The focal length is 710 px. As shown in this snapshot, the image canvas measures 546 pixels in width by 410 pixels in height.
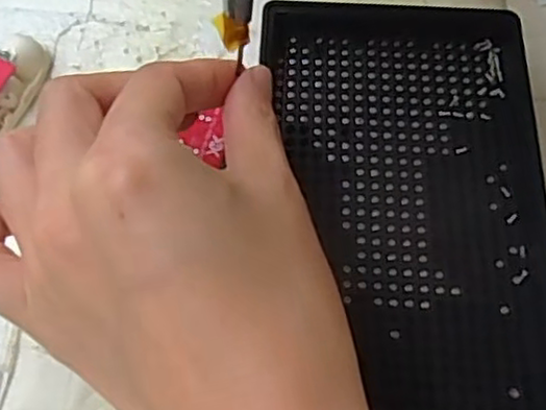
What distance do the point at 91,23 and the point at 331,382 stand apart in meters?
0.182

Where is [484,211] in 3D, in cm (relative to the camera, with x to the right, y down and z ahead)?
(6.7, 0.1, 23.6)

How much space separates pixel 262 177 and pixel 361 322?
6.7cm

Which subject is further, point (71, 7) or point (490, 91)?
point (71, 7)

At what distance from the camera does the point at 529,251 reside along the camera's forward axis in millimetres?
230

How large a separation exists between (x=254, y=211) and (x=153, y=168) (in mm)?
26

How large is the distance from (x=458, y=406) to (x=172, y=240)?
10.8cm

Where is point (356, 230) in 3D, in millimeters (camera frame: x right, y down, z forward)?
(26, 7, 232)

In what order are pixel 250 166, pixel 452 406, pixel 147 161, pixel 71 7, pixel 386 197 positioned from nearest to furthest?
pixel 147 161 < pixel 250 166 < pixel 452 406 < pixel 386 197 < pixel 71 7

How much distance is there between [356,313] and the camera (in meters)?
0.223

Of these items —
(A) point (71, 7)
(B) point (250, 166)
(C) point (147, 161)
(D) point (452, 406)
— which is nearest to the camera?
(C) point (147, 161)

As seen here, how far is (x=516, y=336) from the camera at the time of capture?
22.1cm

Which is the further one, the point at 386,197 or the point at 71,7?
the point at 71,7

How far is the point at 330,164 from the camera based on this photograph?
9.43 inches

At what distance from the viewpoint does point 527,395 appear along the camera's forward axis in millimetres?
215

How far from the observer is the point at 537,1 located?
0.283 meters

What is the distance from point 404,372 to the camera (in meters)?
0.216

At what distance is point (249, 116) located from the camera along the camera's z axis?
19.8 centimetres

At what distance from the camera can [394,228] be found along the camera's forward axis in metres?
0.233

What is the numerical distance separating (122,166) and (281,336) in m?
0.049

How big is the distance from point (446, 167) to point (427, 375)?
67 millimetres

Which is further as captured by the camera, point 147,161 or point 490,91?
point 490,91

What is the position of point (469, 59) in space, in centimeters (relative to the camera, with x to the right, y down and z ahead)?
(7.0, -5.3, 25.6)
